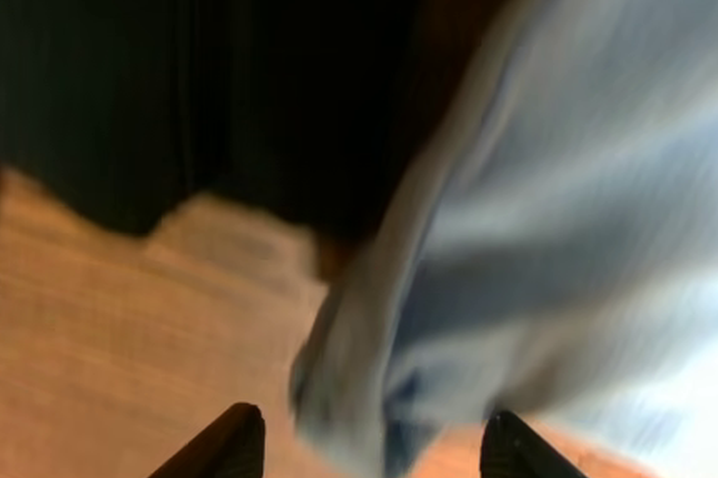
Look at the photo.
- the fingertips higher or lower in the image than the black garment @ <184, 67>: lower
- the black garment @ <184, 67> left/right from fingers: left 2.2 centimetres
